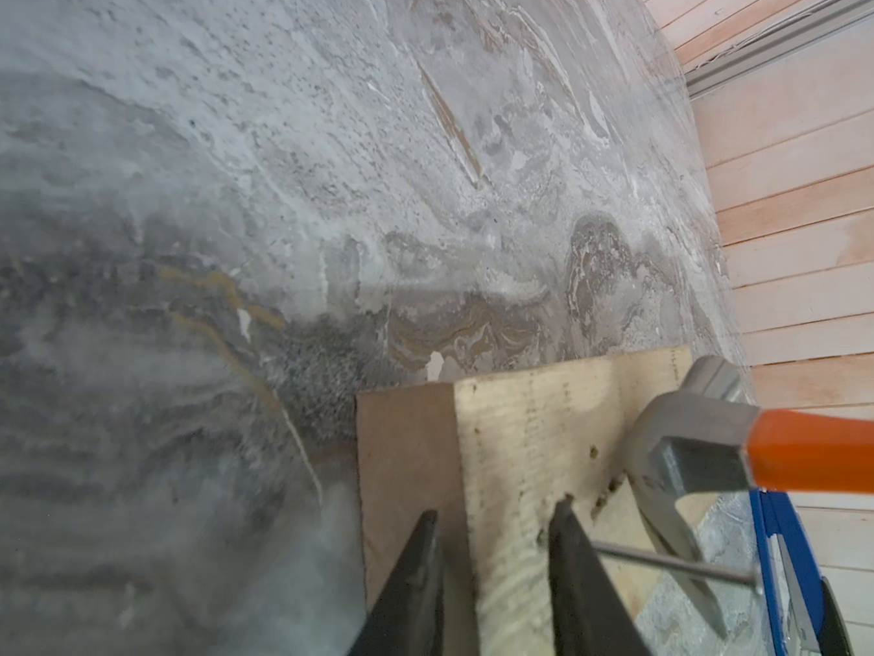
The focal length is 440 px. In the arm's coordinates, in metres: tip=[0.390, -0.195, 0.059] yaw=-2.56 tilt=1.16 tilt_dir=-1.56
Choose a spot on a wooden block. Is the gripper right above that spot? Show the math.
Wooden block: pixel (484, 446)
Going straight down, the gripper lands at: (488, 522)
Gap right in the image ≈ -0.002 m
Gap up in the image ≈ 0.015 m
Image right, in the arm's axes = (cos(yaw), sin(yaw)) = (cos(-2.56), sin(-2.56)) = (-0.836, -0.549)
Image up, in the arm's axes = (-sin(yaw), cos(yaw)) = (0.549, -0.836)
Move = gap right · image right + gap up · image up = -0.002 · (-0.836, -0.549) + 0.015 · (0.549, -0.836) = (0.010, -0.011) m
Target = tip + move = (0.390, -0.195) + (0.010, -0.011) = (0.400, -0.206) m
Distance to move = √(0.010² + (-0.011)²) = 0.015 m
Lined up (within 0.02 m)? 0.015 < 0.02, so yes
